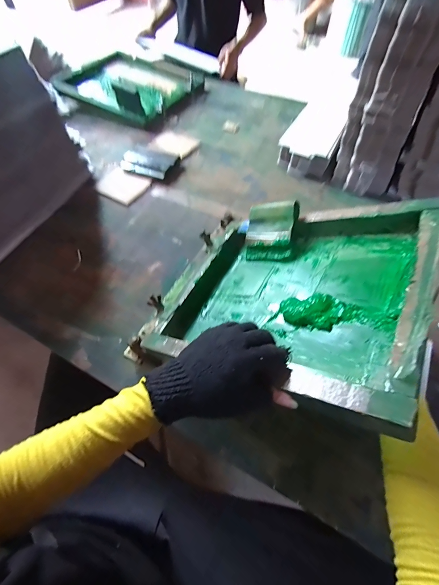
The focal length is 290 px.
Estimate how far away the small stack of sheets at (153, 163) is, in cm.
87.8
